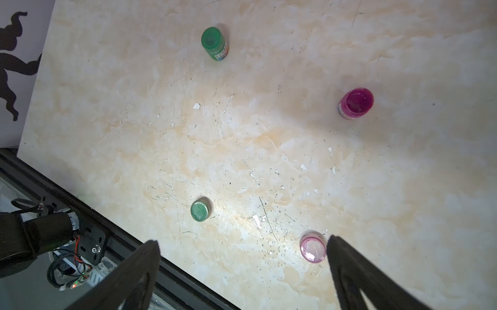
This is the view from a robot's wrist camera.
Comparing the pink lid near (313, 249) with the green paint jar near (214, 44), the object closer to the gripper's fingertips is the pink lid.
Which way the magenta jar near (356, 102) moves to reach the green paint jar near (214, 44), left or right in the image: left.
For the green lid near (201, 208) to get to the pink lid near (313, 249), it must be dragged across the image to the right.
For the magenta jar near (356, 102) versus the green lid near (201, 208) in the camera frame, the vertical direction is up.
